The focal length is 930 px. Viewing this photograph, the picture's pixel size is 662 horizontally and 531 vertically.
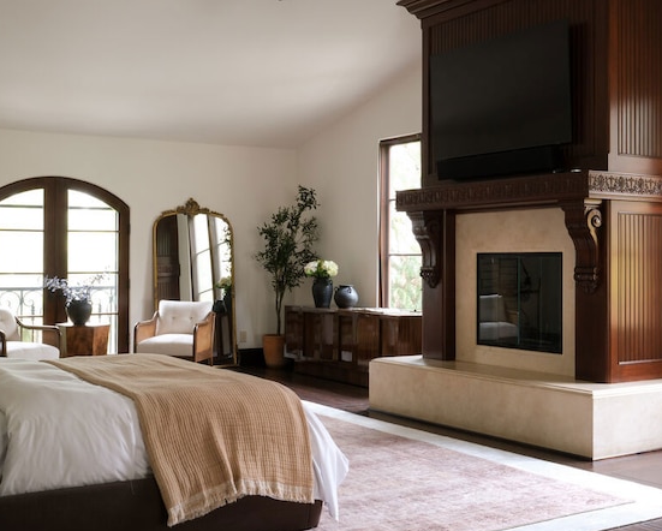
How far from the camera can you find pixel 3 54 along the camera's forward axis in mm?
7154

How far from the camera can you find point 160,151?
9.45 metres

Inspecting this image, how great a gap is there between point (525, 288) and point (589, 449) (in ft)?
4.57

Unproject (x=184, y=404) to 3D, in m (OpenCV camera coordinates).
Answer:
(-0.57, 0.54, 3.65)

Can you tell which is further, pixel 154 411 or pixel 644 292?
pixel 644 292

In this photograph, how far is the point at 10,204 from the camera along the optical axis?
867 cm

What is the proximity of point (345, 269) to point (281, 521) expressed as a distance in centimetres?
566

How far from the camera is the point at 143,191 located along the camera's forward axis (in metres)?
9.32

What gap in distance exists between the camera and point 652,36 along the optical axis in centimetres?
578

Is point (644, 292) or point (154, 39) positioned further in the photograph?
point (154, 39)

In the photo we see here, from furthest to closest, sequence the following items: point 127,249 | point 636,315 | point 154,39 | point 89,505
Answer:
point 127,249, point 154,39, point 636,315, point 89,505

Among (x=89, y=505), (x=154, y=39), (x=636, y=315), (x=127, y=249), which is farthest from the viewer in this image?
(x=127, y=249)

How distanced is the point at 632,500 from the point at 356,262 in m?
5.09

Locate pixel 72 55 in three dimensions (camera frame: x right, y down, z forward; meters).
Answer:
(-2.02, -1.64, 7.33)

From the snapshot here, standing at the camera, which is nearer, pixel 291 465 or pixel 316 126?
pixel 291 465

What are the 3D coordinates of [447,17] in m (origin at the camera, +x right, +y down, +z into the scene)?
(0.85, -1.82, 6.80)

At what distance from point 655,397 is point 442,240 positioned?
1.99m

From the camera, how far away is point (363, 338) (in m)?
8.26

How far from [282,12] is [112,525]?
4.66 meters

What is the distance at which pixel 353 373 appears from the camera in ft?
27.5

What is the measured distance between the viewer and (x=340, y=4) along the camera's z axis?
7.04m

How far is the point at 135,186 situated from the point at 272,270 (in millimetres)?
1625

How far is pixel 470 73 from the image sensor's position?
641cm
